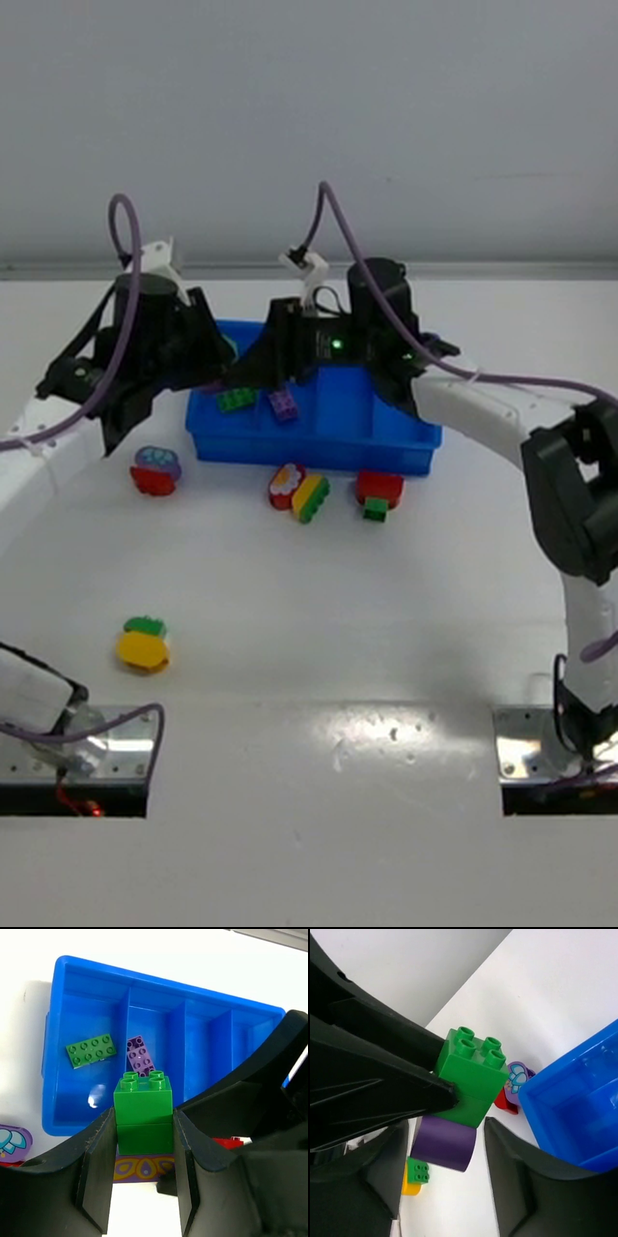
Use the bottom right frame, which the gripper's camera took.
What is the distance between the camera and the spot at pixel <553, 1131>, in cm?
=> 26.5 centimeters
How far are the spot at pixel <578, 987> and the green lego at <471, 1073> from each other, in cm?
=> 31.9 centimeters
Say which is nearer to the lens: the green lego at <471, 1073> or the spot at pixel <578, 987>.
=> the green lego at <471, 1073>
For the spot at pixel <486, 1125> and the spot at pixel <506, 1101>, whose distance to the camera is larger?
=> the spot at pixel <506, 1101>
